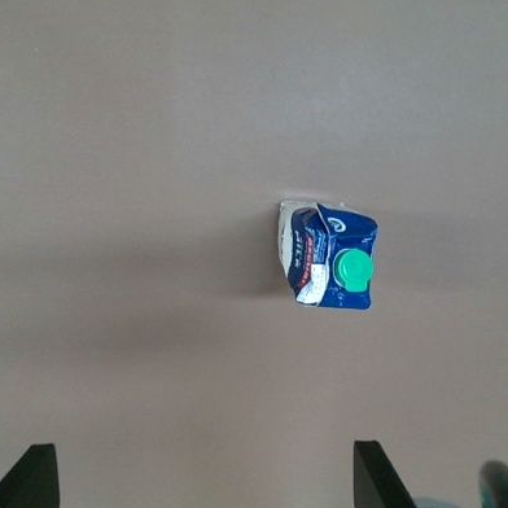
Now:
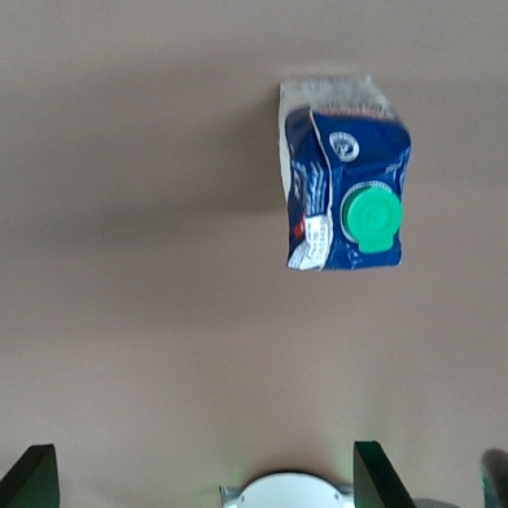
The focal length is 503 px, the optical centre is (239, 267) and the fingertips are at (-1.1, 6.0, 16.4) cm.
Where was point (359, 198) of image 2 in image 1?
[346, 255]
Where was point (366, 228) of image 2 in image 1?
[350, 275]
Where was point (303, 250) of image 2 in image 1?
[309, 287]
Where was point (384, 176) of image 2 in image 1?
[361, 245]
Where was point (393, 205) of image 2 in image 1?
[367, 262]
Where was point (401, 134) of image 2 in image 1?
[371, 221]
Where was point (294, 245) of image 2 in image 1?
[301, 287]
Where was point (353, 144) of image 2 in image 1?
[341, 224]
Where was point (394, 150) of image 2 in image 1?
[367, 229]
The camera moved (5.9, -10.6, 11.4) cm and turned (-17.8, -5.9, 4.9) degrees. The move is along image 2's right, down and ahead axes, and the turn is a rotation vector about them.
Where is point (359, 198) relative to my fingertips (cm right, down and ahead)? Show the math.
Match in image 1: (346, 255)
Lens distortion: small
Corrected for the turn = (346, 255) rotated by (17.8, 5.9, -4.9) degrees = (402, 77)
Shift in y = 77 − 198 = -121 px
Pixels from centre = 77 − 267 = -190 px
Depth = (focal length × move down − pixels from centre × move ahead) / shift = (503 × (-10.6) − (-190) × 11.4) / (-121) = (-5331.8 − (-2166)) / (-121) = -3165.8 / (-121) = 26.2 cm
Right of the camera = (x − centre x) × depth / focal length = (359 − 239) × 26.2 / 503 = 6.3 cm
Down from the camera = (y − centre y) × depth / focal length = (198 − 267) × 26.2 / 503 = -3.6 cm
From the fingertips = (right, down, depth) − fingertips = (6.3, -3.6, 26.2) − (-1.1, 6.0, 16.4) = (7.4, -9.6, 9.8) cm
Is that point where the fingertips would close? no
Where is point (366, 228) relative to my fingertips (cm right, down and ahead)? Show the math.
Match in image 1: (350, 275)
Lens distortion: small
Corrected for the turn = (350, 275) rotated by (17.8, 5.9, -4.9) degrees = (406, 99)
Shift in y = 99 − 228 = -129 px
Pixels from centre = 99 − 267 = -168 px
Depth = (focal length × move down − pixels from centre × move ahead) / shift = (503 × (-10.6) − (-168) × 11.4) / (-129) = (-5331.8 − (-1915.2)) / (-129) = -3416.6 / (-129) = 26.5 cm
Right of the camera = (x − centre x) × depth / focal length = (366 − 239) × 26.5 / 503 = 6.7 cm
Down from the camera = (y − centre y) × depth / focal length = (228 − 267) × 26.5 / 503 = -2.1 cm
From the fingertips = (right, down, depth) − fingertips = (6.7, -2.1, 26.5) − (-1.1, 6.0, 16.4) = (7.8, -8.1, 10.1) cm
Is that point where the fingertips would close? no
